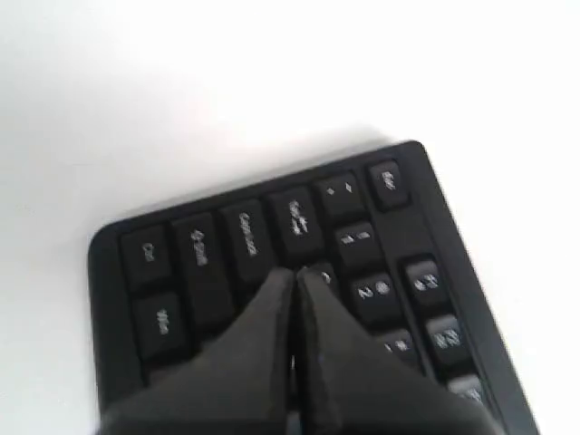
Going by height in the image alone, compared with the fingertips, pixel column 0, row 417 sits lower.
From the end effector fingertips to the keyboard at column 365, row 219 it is 0.063 metres.
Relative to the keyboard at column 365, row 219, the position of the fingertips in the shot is lower.
